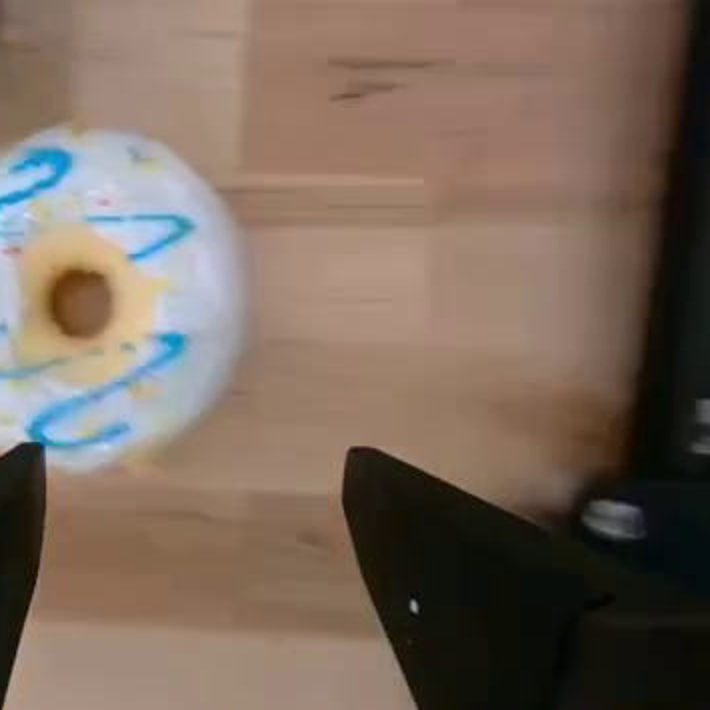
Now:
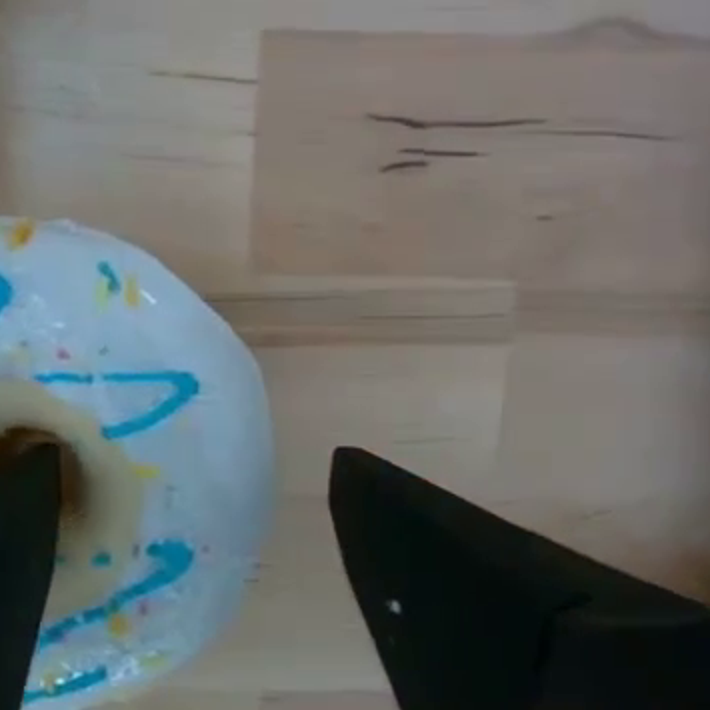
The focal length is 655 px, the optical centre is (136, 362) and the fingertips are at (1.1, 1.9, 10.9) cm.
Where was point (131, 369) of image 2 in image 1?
[148, 211]
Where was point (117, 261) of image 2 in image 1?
[141, 145]
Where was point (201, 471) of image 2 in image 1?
[192, 288]
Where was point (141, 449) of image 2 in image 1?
[152, 267]
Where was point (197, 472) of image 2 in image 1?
[191, 283]
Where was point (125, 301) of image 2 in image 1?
[145, 168]
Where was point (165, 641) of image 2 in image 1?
[171, 403]
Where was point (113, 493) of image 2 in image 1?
[133, 299]
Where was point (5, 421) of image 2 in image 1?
[64, 253]
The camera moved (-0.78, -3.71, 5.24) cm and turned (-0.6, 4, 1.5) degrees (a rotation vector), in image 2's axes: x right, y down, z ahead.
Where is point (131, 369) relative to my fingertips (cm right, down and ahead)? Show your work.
Same point in image 1: (148, 211)
Lens distortion: small
Corrected for the turn = (148, 211) rotated by (0.6, -4, -1.5) degrees = (98, 204)
Parallax in y = 204 - 369 = -165 px
Pixels from centre = 204 - 362 = -158 px
Depth = (focal length · move down - pixels from centre · move ahead) / parallax = (655 · (-3.71) - (-158) · 5.24) / (-165) = (-2430.05 - (-827.92)) / (-165) = -1602.13 / (-165) = 9.7 cm
Right of the camera = (x - centre x) · depth / focal length = (131 - 136) · 9.7 / 655 = -0.1 cm
Down from the camera = (y - centre y) · depth / focal length = (369 - 362) · 9.7 / 655 = 0.1 cm
Offset = (right, down, depth) - fingertips = (-0.1, 0.1, 9.7) - (1.1, 1.9, 10.9) = (-1.2, -1.8, -1.2) cm
Would the fingertips close on that exact spot? no
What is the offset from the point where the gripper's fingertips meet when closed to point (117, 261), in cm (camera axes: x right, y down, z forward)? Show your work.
Same point in image 1: (141, 145)
Lens distortion: small
Corrected for the turn = (141, 145) rotated by (0.6, -4, -1.5) degrees = (89, 137)
Parallax in y = 137 - 261 = -124 px
Pixels from centre = 137 - 362 = -225 px
Depth = (focal length · move down - pixels from centre · move ahead) / parallax = (655 · (-3.71) - (-225) · 5.24) / (-124) = (-2430.05 - (-1179)) / (-124) = -1251.05 / (-124) = 10.1 cm
Right of the camera = (x - centre x) · depth / focal length = (117 - 136) · 10.1 / 655 = -0.3 cm
Down from the camera = (y - centre y) · depth / focal length = (261 - 362) · 10.1 / 655 = -1.6 cm
Offset = (right, down, depth) - fingertips = (-0.3, -1.6, 10.1) - (1.1, 1.9, 10.9) = (-1.4, -3.5, -0.8) cm
Would the fingertips close on that exact spot? no
